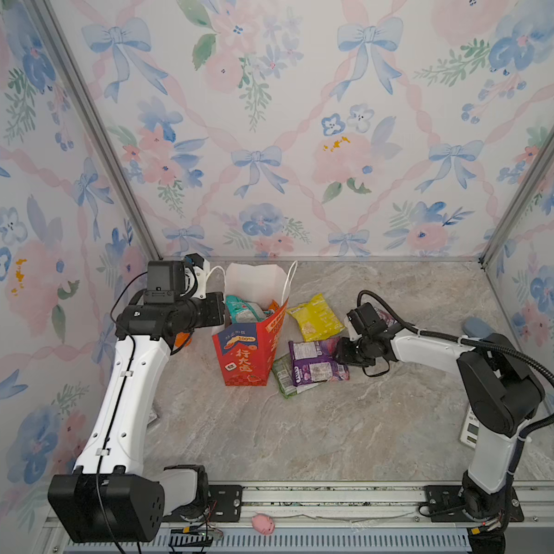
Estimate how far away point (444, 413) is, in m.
0.884
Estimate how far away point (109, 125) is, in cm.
90.0
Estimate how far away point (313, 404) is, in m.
0.902
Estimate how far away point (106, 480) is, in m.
0.404
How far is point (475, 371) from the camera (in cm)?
50.7
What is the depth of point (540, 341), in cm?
99.4
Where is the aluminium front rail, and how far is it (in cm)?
(384, 517), 73.8 cm
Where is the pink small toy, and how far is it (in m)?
(265, 524), 0.712 m
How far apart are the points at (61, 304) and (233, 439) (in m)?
0.502
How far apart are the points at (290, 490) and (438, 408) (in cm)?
42.5
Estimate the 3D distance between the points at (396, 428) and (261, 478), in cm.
35.0
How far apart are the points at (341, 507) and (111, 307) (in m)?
0.631
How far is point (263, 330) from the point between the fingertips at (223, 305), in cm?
10.9
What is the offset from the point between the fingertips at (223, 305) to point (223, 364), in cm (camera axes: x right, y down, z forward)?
-1.0, 14.1, 4.8
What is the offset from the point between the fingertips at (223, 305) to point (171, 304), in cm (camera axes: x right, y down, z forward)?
-3.7, -1.0, -21.4
